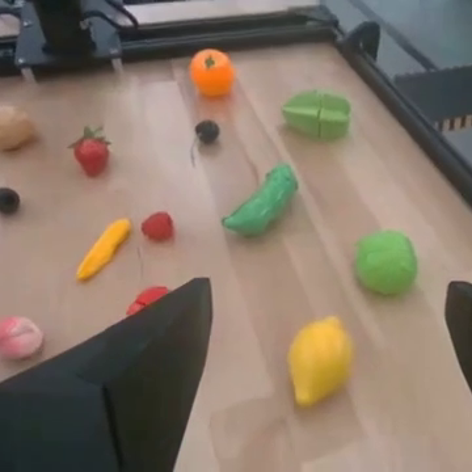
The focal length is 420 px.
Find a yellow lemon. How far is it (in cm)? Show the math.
Location: (321, 346)
Endpoints: (313, 323), (329, 394)
Span in pixels = sqrt((329 - 313)**2 + (394 - 323)**2) = 73 px
True span ~ 4.7 cm
Distance from the camera = focal length * true span / span in pixels = 420 * 4.7 / 73 = 27.0 cm
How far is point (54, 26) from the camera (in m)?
0.510
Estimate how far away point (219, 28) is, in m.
0.621
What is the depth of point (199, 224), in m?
0.387
